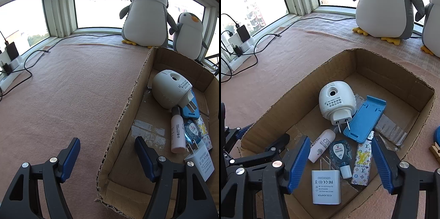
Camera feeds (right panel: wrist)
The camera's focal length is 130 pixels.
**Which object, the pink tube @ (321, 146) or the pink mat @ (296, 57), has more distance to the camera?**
I'd go with the pink mat.

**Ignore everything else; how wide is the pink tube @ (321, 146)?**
Just about 0.8 inches.

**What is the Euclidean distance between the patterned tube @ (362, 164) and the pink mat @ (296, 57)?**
The distance is about 12.0 inches.

